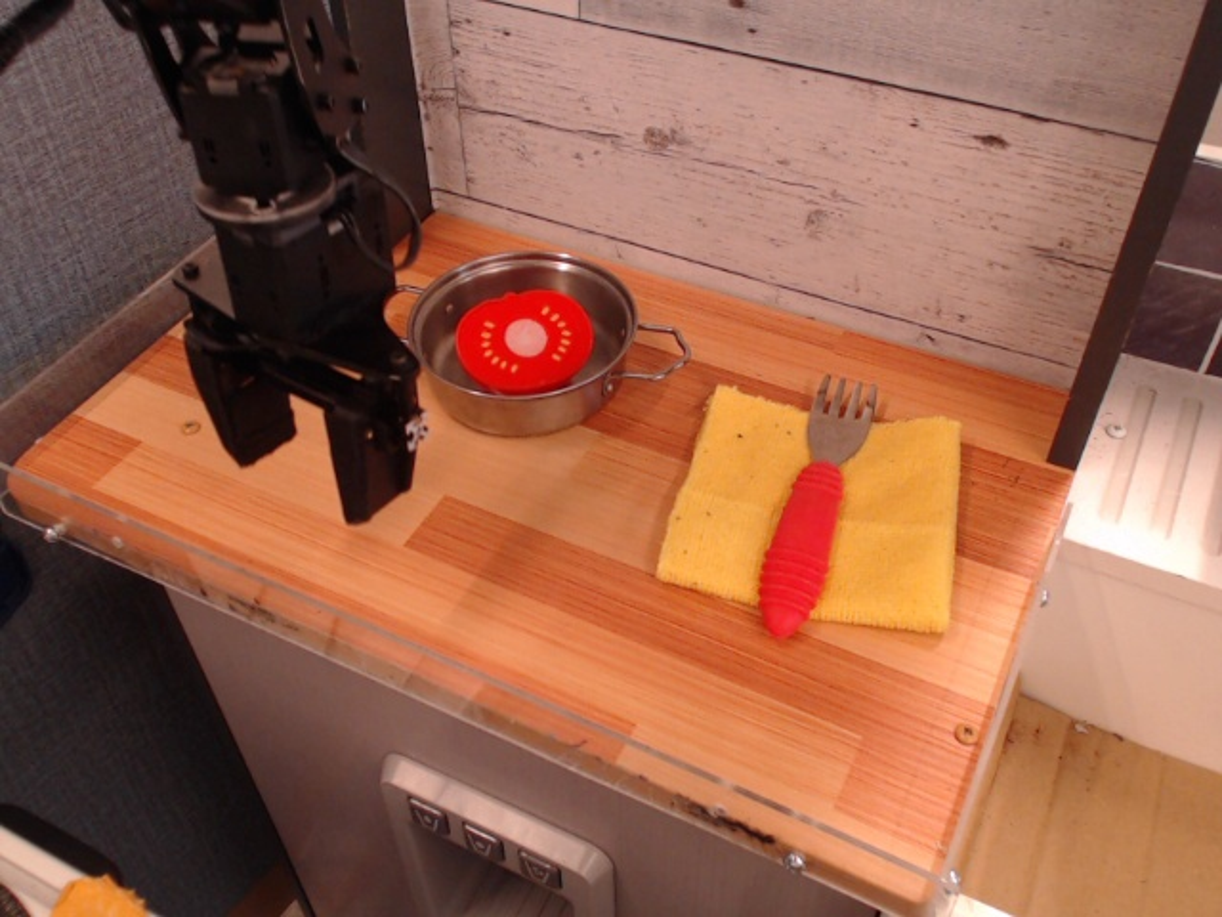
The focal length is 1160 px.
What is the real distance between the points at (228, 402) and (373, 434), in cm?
6.9
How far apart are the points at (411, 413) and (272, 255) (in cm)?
6.2
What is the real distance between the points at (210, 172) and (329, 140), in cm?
3.4
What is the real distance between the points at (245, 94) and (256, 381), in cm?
12.2
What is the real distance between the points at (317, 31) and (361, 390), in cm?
10.3
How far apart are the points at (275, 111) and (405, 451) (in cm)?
11.9
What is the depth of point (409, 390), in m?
0.35
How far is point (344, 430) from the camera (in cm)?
35.6
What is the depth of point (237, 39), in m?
0.34
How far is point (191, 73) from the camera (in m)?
0.32
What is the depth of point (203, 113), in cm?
31.5
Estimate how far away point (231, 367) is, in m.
0.39
